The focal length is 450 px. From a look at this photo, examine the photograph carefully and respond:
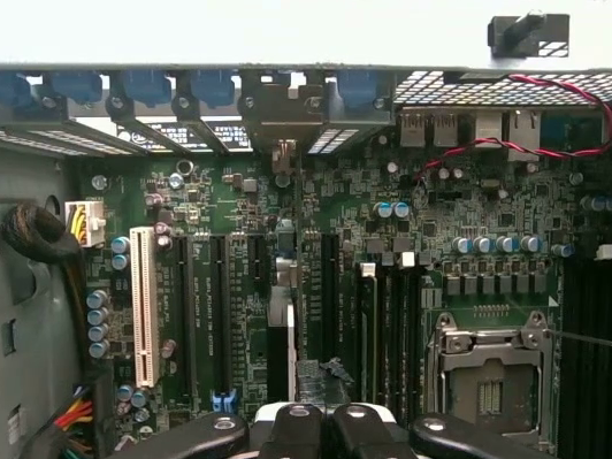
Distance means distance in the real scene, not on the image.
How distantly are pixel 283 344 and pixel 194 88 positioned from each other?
107 mm

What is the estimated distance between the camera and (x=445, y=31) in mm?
104

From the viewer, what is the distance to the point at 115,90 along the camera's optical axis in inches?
5.42

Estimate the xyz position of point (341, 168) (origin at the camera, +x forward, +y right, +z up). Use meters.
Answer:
(0.255, 0.020, 0.034)

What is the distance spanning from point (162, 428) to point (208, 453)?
0.19 m

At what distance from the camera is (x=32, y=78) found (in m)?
0.14

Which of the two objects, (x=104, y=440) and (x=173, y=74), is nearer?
(x=173, y=74)

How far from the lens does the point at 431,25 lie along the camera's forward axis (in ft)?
0.34

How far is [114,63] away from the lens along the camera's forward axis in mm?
98

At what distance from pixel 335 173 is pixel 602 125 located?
144 millimetres

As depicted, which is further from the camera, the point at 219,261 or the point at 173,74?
the point at 219,261

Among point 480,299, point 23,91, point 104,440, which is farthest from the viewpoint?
point 480,299

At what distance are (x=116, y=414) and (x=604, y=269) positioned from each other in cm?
29.3

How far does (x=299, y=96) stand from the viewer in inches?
5.55

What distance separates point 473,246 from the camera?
0.858 ft

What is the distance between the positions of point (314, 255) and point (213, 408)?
0.10 metres

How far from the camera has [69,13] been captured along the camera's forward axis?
0.10 metres

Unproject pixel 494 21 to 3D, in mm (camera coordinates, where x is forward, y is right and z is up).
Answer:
(104, 43, 48)

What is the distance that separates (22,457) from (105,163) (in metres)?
0.15

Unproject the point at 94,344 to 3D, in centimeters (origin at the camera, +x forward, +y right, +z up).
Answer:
(24.4, -11.6, -6.3)

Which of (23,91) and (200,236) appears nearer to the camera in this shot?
(23,91)

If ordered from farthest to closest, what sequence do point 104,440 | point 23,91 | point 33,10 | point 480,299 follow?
point 480,299
point 104,440
point 23,91
point 33,10

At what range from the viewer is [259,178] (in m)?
0.25
